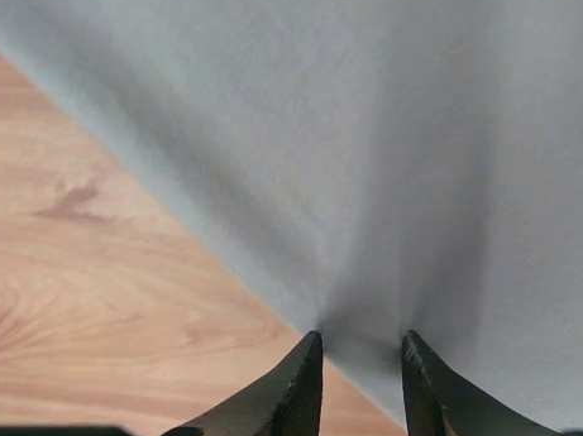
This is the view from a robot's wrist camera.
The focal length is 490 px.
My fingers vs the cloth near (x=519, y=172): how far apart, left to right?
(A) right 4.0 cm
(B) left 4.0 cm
(A) right 4.0 cm
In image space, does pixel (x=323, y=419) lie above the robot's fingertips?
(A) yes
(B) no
(B) no
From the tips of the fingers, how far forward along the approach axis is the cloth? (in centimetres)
2.1 cm
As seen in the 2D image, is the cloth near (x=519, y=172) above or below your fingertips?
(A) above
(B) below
(A) above
